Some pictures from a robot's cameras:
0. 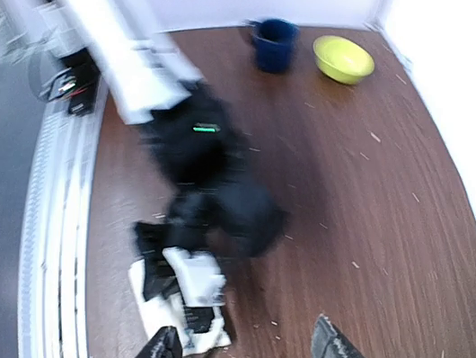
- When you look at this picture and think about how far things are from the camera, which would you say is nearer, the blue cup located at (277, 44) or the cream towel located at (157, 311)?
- the cream towel
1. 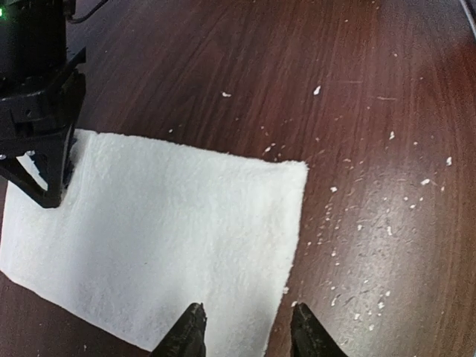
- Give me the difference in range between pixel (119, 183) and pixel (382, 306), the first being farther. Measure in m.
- 0.036 m.
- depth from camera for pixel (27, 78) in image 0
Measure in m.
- The depth is 0.600 m.
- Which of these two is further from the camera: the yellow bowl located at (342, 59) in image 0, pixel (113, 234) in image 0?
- Looks like the yellow bowl located at (342, 59) in image 0.
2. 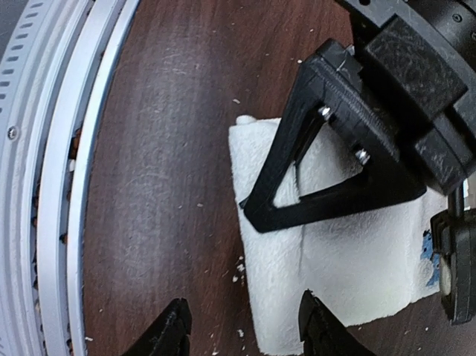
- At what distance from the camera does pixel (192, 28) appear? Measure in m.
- It's about 0.147 m away.
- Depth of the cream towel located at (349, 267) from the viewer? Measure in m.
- The cream towel located at (349, 267) sits about 0.131 m away.
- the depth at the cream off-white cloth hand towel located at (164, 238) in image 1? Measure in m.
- 0.152 m.
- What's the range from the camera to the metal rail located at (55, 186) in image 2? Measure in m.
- I'd estimate 0.138 m.
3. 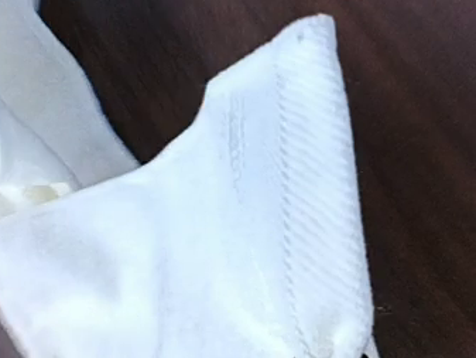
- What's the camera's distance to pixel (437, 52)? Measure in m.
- Roughly 0.169 m.
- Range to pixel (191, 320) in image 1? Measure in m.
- Pixel (191, 320) in image 1 sits about 0.078 m away.
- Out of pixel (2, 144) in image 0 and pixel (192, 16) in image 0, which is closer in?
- Pixel (2, 144) in image 0 is the nearer one.
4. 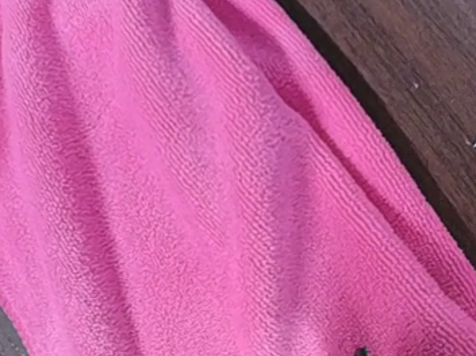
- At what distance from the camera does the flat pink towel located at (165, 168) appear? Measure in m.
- 0.137 m from the camera.
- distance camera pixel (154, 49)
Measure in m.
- I'd estimate 0.132 m.
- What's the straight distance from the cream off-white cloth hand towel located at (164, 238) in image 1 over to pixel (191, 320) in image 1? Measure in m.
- Estimated: 0.082 m.
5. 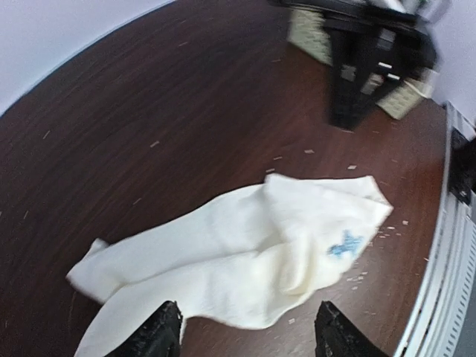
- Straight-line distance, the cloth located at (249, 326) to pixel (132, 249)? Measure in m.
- 0.134 m or so.
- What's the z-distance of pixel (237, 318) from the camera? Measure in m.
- 0.199 m, roughly.
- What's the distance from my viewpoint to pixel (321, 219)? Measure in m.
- About 0.279 m from the camera.
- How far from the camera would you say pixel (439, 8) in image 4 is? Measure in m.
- About 0.130 m.
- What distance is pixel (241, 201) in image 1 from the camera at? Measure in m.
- About 0.155 m.
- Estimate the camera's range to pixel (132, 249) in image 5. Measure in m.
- Depth: 0.227 m.
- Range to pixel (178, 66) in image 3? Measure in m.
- That's 0.207 m.
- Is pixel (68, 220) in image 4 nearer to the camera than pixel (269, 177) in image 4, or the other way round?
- Pixel (269, 177) in image 4, I think.
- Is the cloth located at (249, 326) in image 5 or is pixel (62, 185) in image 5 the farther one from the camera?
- Pixel (62, 185) in image 5 sits farther back.
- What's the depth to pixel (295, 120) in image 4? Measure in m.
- About 0.126 m.
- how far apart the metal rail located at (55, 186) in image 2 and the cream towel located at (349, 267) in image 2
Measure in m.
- 0.195 m or so.
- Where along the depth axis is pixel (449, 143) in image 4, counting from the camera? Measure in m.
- Roughly 0.128 m from the viewpoint.
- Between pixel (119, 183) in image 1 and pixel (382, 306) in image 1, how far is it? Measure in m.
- roughly 0.194 m
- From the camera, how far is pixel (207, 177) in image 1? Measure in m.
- Its depth is about 0.161 m.
